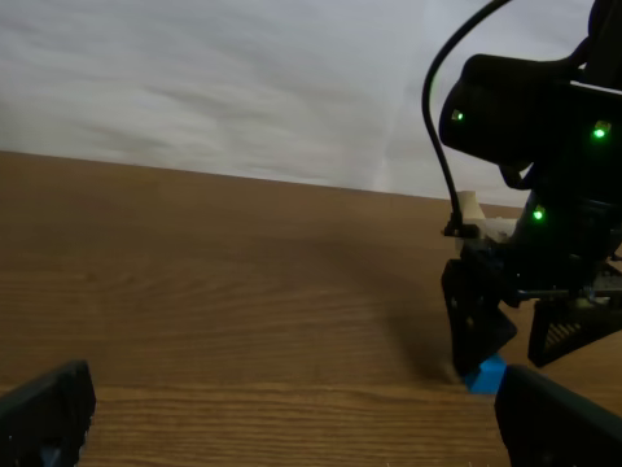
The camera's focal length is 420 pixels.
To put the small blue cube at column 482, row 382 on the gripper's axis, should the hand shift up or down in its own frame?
down
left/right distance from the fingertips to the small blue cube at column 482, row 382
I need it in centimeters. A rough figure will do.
right 14
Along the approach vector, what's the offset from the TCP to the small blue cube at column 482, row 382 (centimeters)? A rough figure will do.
19
